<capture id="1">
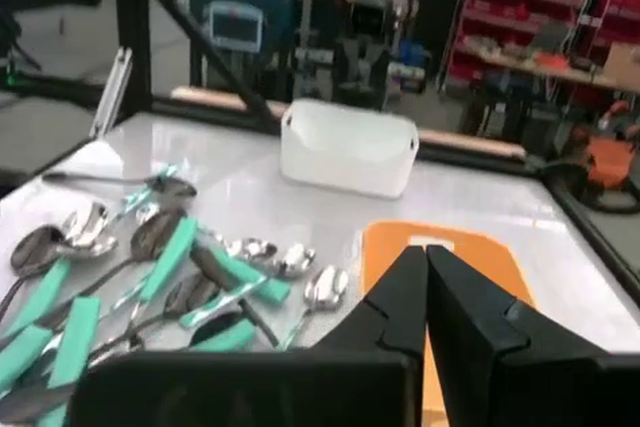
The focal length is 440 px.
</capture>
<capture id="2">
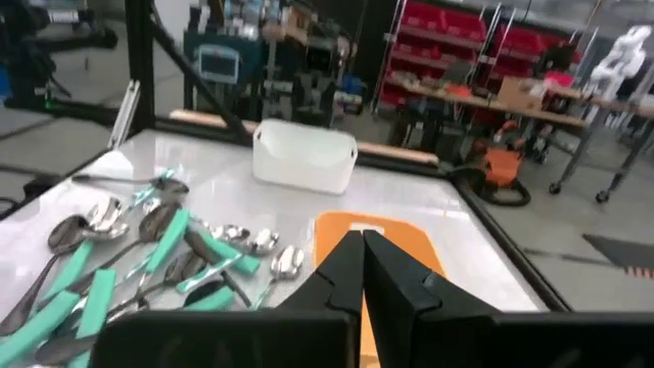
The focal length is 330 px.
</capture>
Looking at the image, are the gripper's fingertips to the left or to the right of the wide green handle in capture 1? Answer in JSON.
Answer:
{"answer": "right"}
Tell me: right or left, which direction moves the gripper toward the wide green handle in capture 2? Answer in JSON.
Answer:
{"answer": "left"}
